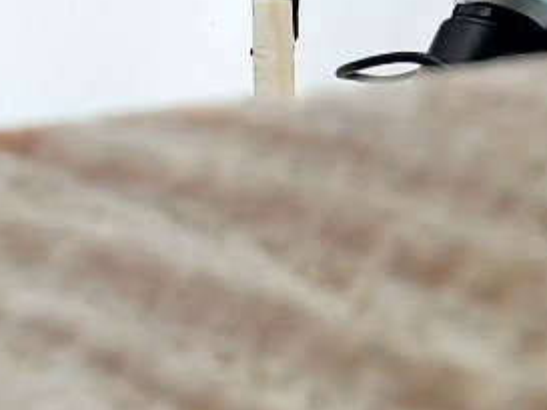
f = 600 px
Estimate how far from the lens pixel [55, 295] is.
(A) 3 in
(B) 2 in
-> A
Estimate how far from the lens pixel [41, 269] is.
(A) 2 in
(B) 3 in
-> B
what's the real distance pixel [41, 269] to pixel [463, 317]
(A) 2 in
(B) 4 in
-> A
